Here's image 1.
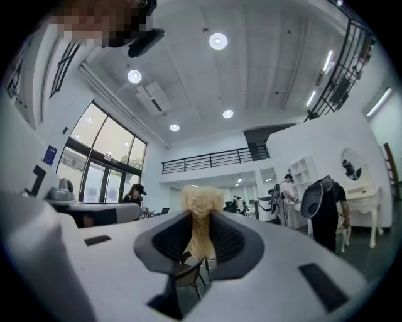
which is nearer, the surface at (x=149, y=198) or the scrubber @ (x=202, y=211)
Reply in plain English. Should be the scrubber @ (x=202, y=211).
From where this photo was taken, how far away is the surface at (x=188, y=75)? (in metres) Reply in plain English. Approximately 3.10 metres.
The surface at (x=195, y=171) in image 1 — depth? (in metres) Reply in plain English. About 4.86 metres from the camera.
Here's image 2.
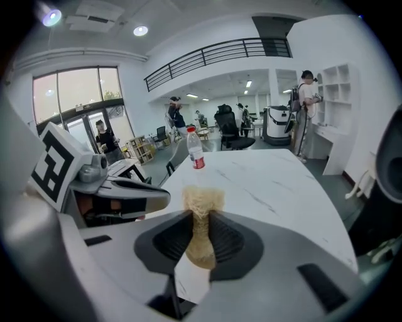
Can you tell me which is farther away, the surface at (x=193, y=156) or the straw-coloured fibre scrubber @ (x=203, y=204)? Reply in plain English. That would be the surface at (x=193, y=156).
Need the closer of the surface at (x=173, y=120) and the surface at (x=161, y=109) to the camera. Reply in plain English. It's the surface at (x=173, y=120).
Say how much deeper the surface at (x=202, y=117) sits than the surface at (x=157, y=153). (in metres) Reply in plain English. It's 1.31 metres deeper.
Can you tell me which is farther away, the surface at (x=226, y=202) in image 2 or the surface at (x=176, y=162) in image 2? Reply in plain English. I'd go with the surface at (x=176, y=162) in image 2.
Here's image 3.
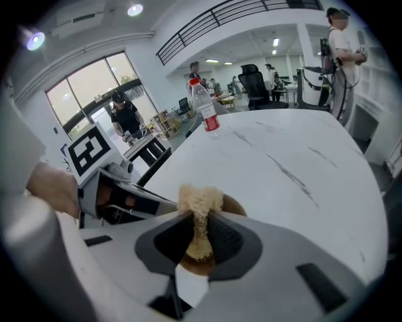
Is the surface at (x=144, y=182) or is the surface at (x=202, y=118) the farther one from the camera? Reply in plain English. the surface at (x=144, y=182)
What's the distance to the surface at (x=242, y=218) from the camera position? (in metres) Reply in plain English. It's about 0.08 metres away.
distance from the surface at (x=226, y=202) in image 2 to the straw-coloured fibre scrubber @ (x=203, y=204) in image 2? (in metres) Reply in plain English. Around 0.23 metres, point to point.
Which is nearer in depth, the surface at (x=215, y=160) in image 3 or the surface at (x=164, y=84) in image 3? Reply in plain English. It's the surface at (x=215, y=160) in image 3.
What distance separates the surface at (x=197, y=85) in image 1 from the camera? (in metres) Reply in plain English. Close to 3.53 metres.
